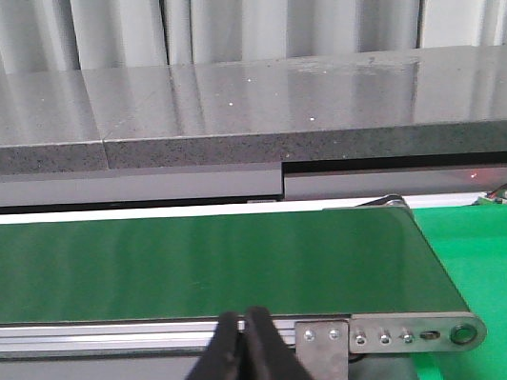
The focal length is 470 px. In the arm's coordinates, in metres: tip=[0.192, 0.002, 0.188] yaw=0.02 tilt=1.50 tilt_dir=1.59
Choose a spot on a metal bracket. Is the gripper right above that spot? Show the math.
Metal bracket: at (321, 340)
Going straight down, the gripper lands: below the image
Error right in the image ≈ 0.042 m
Error up in the image ≈ 0.143 m
Image right, in the arm's axes = (cos(yaw), sin(yaw)) = (cos(0.02), sin(0.02)) = (1.000, 0.020)
Image up, in the arm's axes = (-sin(yaw), cos(yaw)) = (-0.020, 1.000)
Move = error right · image right + error up · image up = 0.042 · (1.000, 0.020) + 0.143 · (-0.020, 1.000) = (0.039, 0.144) m
Goal = tip + move = (0.192, 0.002) + (0.039, 0.144) = (0.231, 0.146) m
Length of the move = √(0.039² + 0.144²) = 0.149 m
Lined up (within 0.02 m)? 0.149 ≥ 0.02, so no
